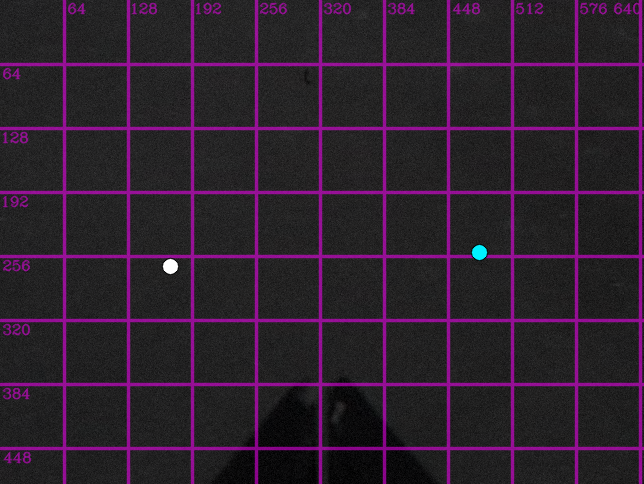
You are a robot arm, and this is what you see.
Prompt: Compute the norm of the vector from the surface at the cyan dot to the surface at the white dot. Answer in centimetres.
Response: 11.4

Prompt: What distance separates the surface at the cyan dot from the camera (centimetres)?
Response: 34.6

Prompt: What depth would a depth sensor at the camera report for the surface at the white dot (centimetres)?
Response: 34.1

